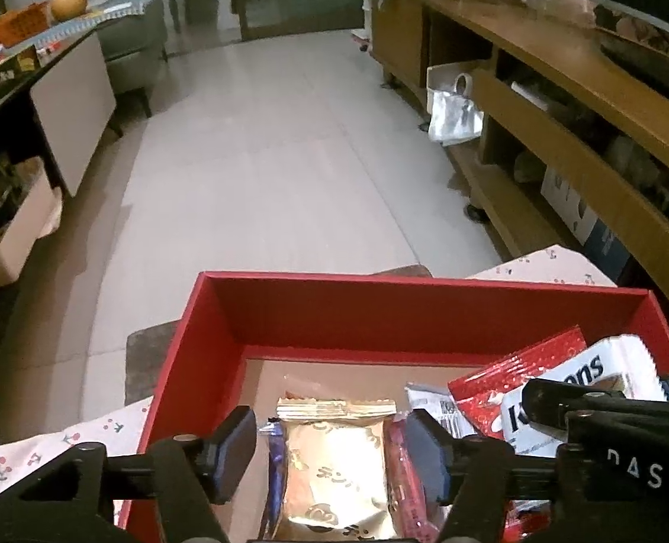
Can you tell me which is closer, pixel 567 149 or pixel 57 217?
pixel 567 149

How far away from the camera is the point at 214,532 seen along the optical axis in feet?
0.201

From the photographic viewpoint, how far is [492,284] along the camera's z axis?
0.773 ft

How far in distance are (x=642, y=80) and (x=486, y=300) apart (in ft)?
1.479

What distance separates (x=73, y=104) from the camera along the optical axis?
2.814 feet

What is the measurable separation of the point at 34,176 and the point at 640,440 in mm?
891

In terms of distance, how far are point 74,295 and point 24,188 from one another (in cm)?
23.0

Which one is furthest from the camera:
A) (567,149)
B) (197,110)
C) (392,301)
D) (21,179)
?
(197,110)

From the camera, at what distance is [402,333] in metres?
0.266

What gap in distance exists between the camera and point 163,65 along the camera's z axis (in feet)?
6.350

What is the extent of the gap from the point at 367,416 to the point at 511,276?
21.4 cm

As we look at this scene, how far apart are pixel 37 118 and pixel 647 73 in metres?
0.995

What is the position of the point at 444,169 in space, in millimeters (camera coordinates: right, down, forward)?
(254, -242, 996)

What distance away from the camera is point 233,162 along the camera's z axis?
1.068 metres

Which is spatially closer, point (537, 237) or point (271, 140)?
point (537, 237)

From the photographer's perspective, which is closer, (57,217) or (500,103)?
(500,103)

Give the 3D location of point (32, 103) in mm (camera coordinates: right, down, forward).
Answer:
(-563, -335, 651)

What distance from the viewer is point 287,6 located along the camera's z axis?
2.138 meters

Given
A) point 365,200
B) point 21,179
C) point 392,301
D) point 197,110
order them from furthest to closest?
1. point 197,110
2. point 365,200
3. point 21,179
4. point 392,301

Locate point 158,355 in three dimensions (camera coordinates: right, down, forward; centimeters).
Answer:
(-13.9, 6.4, 32.6)

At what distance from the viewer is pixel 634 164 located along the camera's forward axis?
1.242 ft

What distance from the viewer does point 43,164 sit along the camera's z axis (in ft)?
2.267

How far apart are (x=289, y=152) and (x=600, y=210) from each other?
81.2cm
